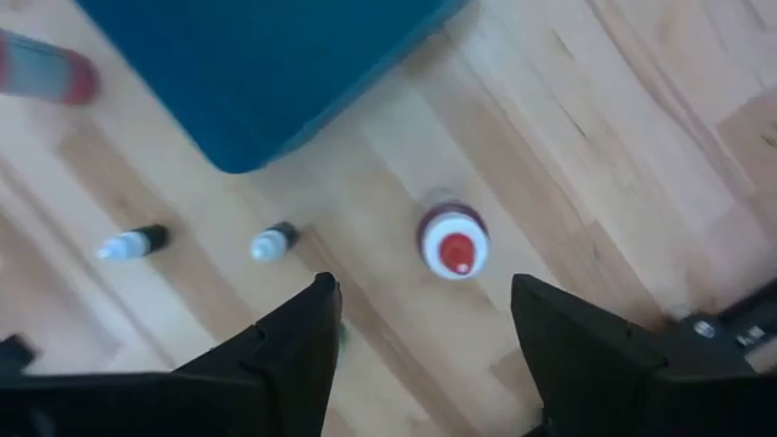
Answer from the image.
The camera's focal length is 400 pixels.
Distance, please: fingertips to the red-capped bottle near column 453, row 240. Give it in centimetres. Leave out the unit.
6.1
